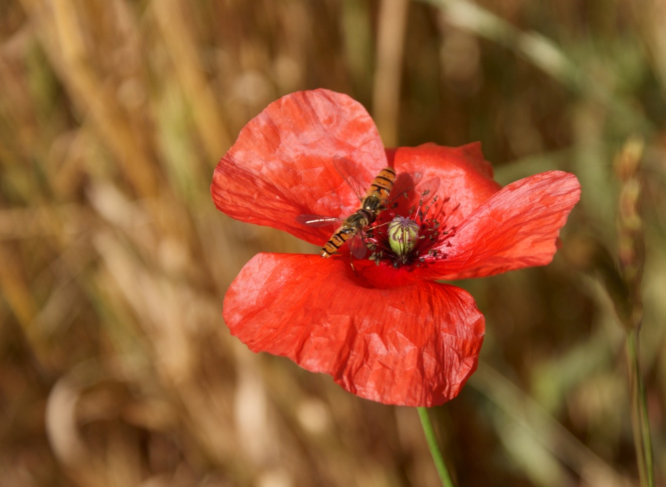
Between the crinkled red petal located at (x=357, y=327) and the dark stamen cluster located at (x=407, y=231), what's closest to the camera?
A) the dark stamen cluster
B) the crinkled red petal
B) the crinkled red petal
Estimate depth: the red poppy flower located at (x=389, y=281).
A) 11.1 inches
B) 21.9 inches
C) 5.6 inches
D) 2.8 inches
C) 5.6 inches
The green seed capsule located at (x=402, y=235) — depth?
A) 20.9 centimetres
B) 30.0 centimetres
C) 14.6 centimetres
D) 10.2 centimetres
C) 14.6 centimetres
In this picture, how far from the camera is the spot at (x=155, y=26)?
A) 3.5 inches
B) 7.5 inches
B) 7.5 inches
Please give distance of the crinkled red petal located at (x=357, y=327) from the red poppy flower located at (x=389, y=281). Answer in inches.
0.8 inches
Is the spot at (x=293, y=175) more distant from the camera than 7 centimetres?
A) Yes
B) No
A) Yes
